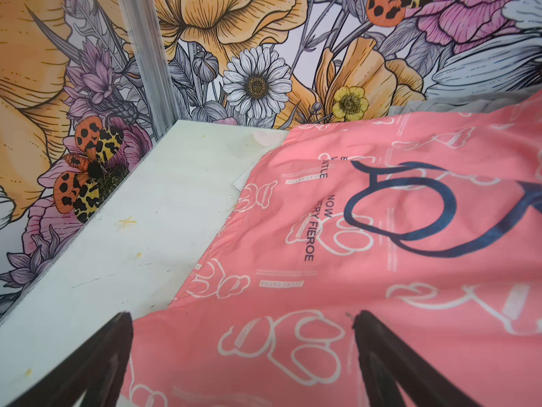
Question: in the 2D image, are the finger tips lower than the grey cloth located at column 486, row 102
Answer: Yes.

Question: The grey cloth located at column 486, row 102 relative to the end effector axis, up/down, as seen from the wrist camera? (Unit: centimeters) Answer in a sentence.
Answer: Looking through the wrist camera, the vertical separation between the gripper's forward line and the grey cloth located at column 486, row 102 is 5.8 centimetres up.

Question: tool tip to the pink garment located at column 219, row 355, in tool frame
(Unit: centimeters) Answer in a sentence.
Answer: The hand-frame displacement from the fingertips to the pink garment located at column 219, row 355 is 1.3 centimetres to the left, 4.2 centimetres down and 1.5 centimetres forward.

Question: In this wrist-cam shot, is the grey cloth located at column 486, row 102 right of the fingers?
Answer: yes

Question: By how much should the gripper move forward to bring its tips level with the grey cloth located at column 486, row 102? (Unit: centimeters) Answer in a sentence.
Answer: Measured along the approach axis, the fingertips are short of the grey cloth located at column 486, row 102 by 23.4 centimetres.

